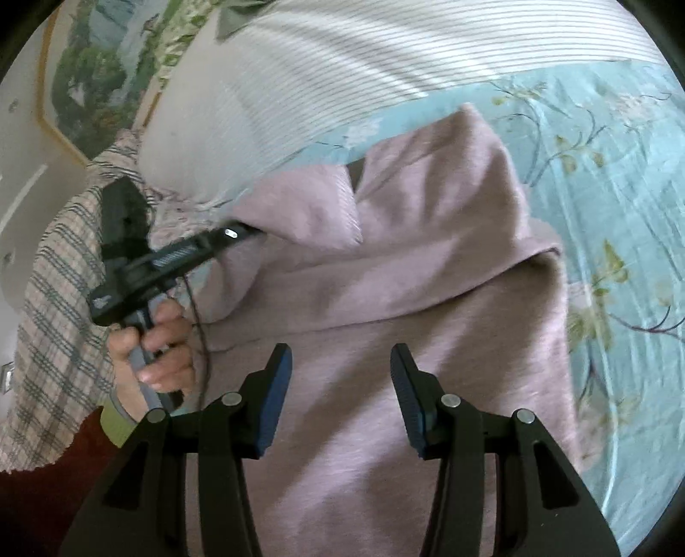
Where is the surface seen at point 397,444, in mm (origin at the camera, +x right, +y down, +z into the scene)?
(37, 102, 142)

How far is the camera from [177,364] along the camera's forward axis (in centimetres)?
17.3

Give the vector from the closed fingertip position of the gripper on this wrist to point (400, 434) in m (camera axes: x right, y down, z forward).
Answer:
(0.038, 0.059, 0.015)

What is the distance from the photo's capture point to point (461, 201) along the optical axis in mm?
198

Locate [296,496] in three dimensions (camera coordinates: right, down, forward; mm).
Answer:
(-32, 156, 144)

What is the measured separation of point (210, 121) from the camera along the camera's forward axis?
0.415 metres

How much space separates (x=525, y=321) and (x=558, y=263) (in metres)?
0.047

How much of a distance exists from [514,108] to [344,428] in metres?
0.349

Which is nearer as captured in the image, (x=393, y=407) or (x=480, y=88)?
(x=393, y=407)

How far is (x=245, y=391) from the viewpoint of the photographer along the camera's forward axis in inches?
3.23

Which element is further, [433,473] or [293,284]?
[293,284]

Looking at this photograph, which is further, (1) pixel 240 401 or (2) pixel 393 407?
(2) pixel 393 407

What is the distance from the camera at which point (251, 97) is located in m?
0.364

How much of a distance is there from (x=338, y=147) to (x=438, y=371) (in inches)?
13.92

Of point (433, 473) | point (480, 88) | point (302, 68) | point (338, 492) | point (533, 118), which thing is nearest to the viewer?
point (433, 473)

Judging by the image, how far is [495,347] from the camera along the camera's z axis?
0.398ft

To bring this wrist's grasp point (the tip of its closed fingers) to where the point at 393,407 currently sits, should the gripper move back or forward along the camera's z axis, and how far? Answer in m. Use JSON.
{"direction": "forward", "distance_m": 0.022}

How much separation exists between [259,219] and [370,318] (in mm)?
117

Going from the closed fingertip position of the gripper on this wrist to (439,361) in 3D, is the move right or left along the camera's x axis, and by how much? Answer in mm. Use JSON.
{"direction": "right", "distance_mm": 57}

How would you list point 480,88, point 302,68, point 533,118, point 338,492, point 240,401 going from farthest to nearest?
point 302,68, point 480,88, point 533,118, point 338,492, point 240,401

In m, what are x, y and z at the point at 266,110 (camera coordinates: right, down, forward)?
(-0.129, -0.308, 0.384)

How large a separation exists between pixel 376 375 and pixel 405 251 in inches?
3.93

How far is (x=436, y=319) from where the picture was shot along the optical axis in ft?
0.551

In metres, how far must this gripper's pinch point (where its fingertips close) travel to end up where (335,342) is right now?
0.076

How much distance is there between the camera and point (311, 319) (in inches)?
8.96

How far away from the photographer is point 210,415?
0.216 ft

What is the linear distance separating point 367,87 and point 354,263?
294mm
